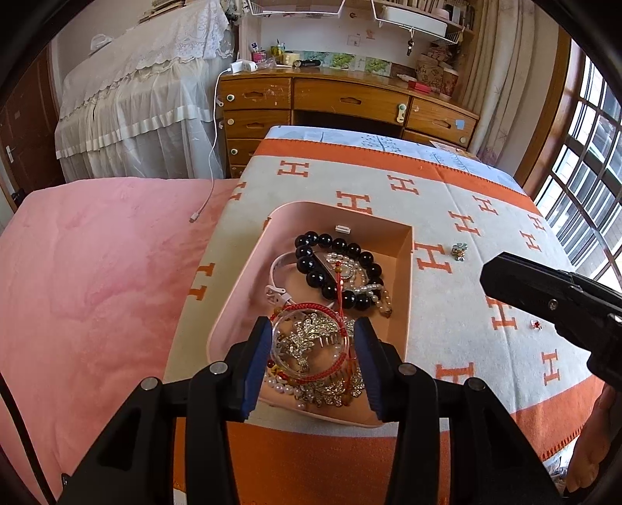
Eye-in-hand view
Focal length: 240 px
I'd like the distance from the camera to point (340, 361). (Unit: cm) Answer: 15.9 cm.
I need to know: is the pink jewelry tray at (241, 295) over 8 cm from the camera? Yes or no? Answer: Yes.
what depth is point (120, 330) at
(Unit: cm) Answer: 29.8 cm.
Find the depth of point (263, 82). (Unit: cm) Answer: 78.9 cm.
